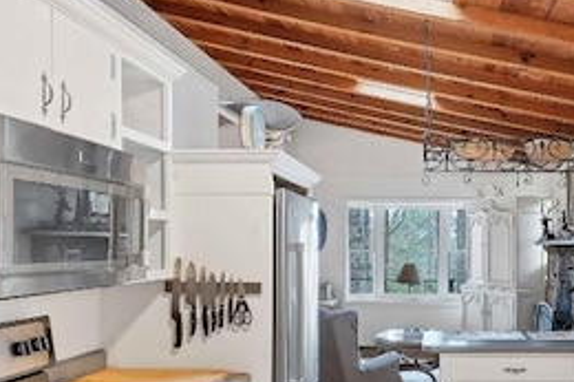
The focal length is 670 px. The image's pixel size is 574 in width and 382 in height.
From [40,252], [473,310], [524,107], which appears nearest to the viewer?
[40,252]

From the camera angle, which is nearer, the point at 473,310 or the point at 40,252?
the point at 40,252

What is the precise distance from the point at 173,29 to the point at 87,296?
2.08m

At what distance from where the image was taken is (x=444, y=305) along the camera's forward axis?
7.53 meters

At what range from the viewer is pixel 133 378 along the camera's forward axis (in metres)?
2.75

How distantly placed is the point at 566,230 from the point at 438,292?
291 centimetres

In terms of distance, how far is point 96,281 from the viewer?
231 cm

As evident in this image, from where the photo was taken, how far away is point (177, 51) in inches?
180

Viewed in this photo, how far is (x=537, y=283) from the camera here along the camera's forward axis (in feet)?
22.6

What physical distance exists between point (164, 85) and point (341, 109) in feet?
13.0

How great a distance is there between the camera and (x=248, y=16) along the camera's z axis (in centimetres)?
438

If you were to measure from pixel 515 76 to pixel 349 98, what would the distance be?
2.14 metres

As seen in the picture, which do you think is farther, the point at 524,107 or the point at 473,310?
the point at 473,310

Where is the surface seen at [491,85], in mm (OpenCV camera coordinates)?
(1391, -724, 4405)

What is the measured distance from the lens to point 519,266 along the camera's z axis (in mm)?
6939

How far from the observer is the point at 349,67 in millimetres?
5122

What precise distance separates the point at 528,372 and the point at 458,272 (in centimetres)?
437

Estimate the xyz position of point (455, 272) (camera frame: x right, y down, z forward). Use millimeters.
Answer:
(2010, 967, 7647)

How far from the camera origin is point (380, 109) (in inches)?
250

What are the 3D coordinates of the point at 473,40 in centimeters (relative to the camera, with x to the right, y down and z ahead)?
(111, -89, 386)

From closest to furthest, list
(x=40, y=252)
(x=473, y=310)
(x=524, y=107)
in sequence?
(x=40, y=252) → (x=524, y=107) → (x=473, y=310)

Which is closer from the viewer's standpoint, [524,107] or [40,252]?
[40,252]

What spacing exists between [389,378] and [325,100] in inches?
113
